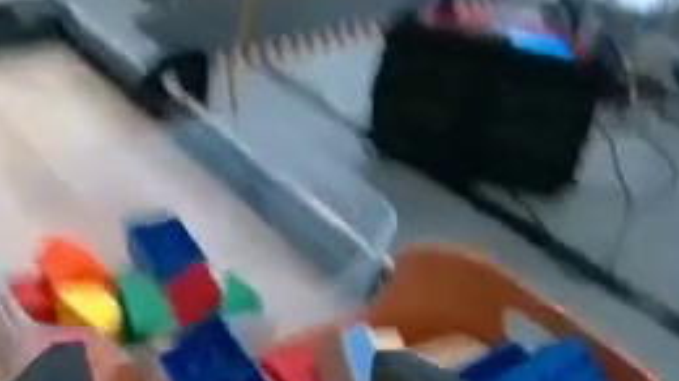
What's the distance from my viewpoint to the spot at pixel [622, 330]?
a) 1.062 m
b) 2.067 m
b
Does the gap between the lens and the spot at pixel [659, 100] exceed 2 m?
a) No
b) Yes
b
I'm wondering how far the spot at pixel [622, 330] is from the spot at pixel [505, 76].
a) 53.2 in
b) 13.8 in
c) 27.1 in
c
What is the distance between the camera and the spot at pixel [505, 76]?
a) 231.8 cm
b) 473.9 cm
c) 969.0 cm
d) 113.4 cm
a
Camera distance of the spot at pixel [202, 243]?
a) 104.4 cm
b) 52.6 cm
b
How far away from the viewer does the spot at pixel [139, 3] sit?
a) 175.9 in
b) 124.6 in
b
